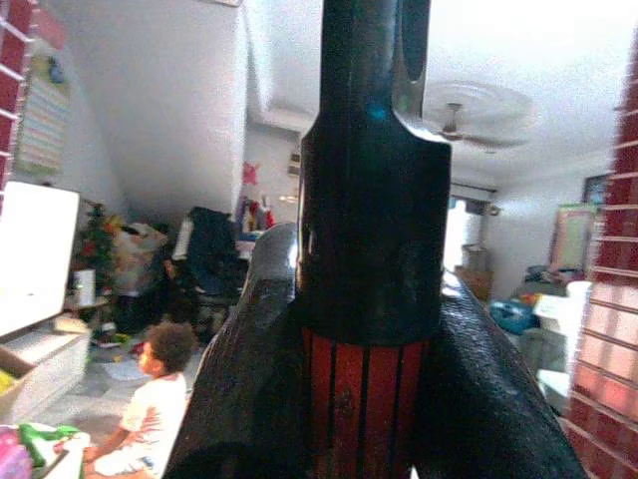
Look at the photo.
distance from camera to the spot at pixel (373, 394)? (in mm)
61 millimeters
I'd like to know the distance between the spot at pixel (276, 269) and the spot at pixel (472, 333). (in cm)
3 centimeters
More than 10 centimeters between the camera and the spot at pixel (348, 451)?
No
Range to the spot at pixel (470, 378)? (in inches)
2 inches
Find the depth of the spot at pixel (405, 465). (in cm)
7 centimeters
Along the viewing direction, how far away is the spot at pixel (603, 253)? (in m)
0.65 meters
